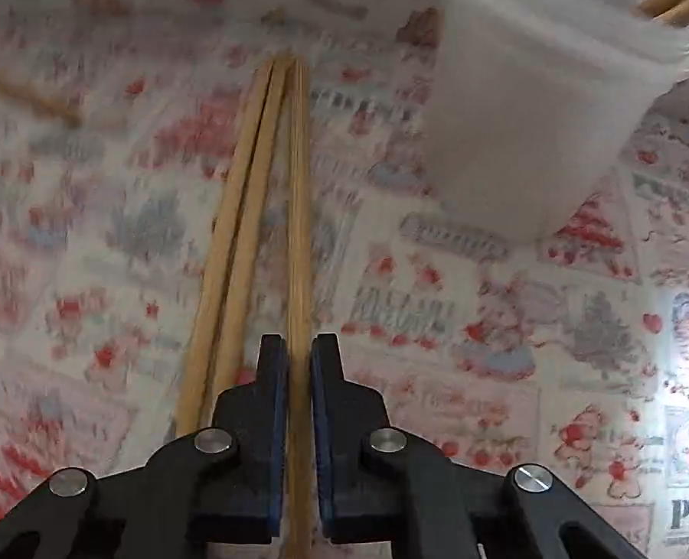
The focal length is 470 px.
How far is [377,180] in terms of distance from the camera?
19.0 centimetres

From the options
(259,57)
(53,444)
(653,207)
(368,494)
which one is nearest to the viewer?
(368,494)

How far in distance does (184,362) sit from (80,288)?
0.049 metres

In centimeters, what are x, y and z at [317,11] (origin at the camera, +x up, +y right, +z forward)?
(15.1, -1.3, 23.4)

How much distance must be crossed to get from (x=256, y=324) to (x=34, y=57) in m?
0.231

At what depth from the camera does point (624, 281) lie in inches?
6.92

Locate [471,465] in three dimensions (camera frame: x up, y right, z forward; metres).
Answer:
(-0.057, 0.039, 0.133)

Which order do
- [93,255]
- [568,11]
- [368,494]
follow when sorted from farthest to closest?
[93,255] → [568,11] → [368,494]

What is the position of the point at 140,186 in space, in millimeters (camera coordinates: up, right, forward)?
(37, -83, 175)

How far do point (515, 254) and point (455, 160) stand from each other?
0.045m

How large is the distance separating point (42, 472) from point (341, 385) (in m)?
0.099

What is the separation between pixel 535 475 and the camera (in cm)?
7.2

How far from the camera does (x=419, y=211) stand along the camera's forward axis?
0.602 feet

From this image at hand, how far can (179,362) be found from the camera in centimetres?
14.0

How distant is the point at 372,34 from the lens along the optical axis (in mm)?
243

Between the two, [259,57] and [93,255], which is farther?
[259,57]

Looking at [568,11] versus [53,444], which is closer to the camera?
[568,11]

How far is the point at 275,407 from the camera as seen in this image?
0.301 feet

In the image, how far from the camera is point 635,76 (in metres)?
0.103

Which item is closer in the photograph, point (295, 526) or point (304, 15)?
point (295, 526)

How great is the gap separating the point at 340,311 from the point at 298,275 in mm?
18

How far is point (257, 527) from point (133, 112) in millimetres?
197

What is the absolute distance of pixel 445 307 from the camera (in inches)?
6.37
